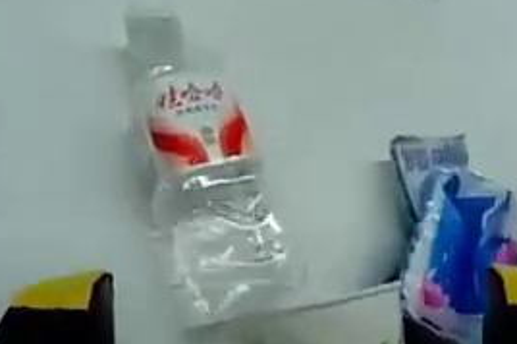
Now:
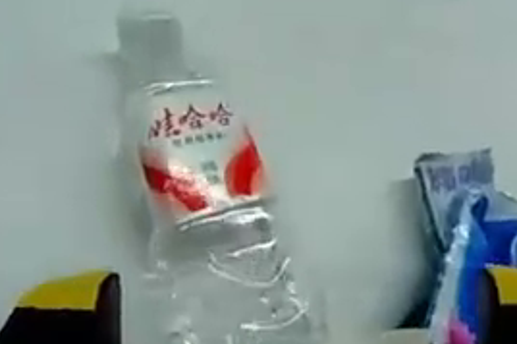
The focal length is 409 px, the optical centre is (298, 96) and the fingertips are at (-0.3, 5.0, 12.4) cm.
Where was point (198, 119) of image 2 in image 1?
[197, 94]
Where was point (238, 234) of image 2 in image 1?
[229, 190]
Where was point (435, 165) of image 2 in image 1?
[408, 147]
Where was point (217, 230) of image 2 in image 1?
[212, 186]
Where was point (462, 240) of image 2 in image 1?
[434, 213]
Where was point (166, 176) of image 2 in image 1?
[171, 139]
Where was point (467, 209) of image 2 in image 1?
[440, 187]
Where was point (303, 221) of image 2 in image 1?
[288, 191]
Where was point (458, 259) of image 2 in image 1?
[431, 230]
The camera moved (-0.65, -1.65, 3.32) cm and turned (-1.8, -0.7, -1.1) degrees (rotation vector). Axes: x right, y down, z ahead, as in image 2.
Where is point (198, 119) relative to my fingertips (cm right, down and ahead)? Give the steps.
Same point in image 1: (197, 94)
Lens distortion: small
With the camera's turn undone = (197, 94) rotated by (1.8, 0.7, 1.1) degrees = (202, 79)
Disparity in y = 79 - 119 = -40 px
Pixels from centre = 79 - 96 = -17 px
Depth = (focal length * move down - pixels from centre * move ahead) / disparity = (409 * (-1.65) - (-17) * 3.32) / (-40) = (-674.85 - (-56.44)) / (-40) = -618.41 / (-40) = 15.5 cm
Right of the camera = (x - centre x) * depth / focal length = (198 - 298) * 15.5 / 409 = -3.8 cm
Down from the camera = (y - centre y) * depth / focal length = (119 - 96) * 15.5 / 409 = 0.9 cm
Offset = (right, down, depth) - fingertips = (-3.8, 0.9, 15.5) - (-0.3, 5.0, 12.4) = (-3.5, -4.1, 3.1) cm
Is that point where the fingertips would close? no
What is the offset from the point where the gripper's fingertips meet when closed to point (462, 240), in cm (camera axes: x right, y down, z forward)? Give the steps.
Same point in image 1: (434, 213)
Lens distortion: too large to triangulate
Estimated depth ≈ 22.3 cm
Right of the camera ≈ 9.9 cm
Down from the camera ≈ 8.7 cm
Offset = (right, down, depth) - fingertips = (9.9, 8.7, 22.3) - (-0.3, 5.0, 12.4) = (10.2, 3.7, 9.9) cm
Is that point where the fingertips would close? no
